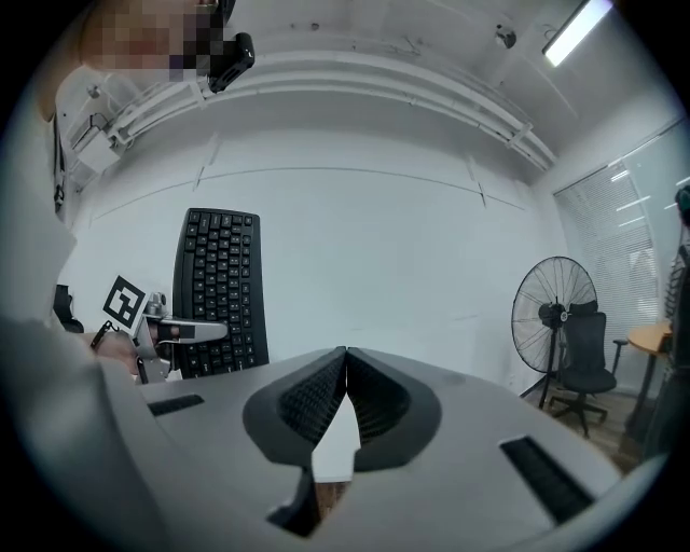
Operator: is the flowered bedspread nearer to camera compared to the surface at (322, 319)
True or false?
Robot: Not in view.
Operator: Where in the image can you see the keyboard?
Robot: (222, 291)
